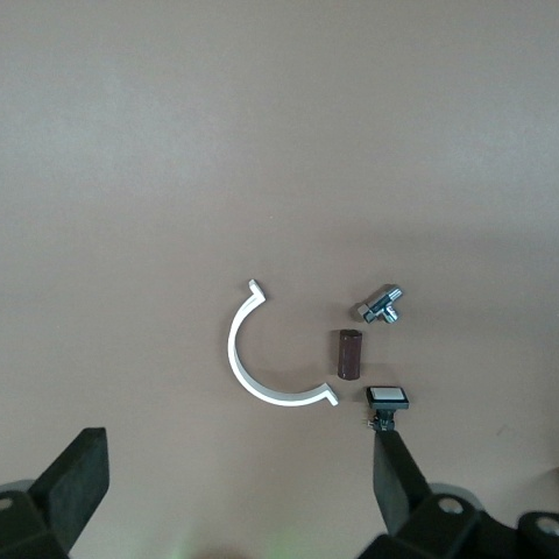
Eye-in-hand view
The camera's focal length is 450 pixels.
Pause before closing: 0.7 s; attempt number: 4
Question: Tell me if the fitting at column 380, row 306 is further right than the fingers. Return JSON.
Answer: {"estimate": true}

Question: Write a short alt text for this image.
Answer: A black gripper reaches towards several small parts on a plain greyish-beige surface.

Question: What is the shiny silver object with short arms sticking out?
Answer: It looks like a small metal pipe or hose fitting.

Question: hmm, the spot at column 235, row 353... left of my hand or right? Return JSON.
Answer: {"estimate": "left"}

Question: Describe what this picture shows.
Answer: A few small parts, including a white curved piece, a dark brown cylinder and a shiny metal piece, lie on a plain greyish-beige surface in front of a black gripper.

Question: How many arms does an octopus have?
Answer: Eight

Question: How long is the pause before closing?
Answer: 0.7 s

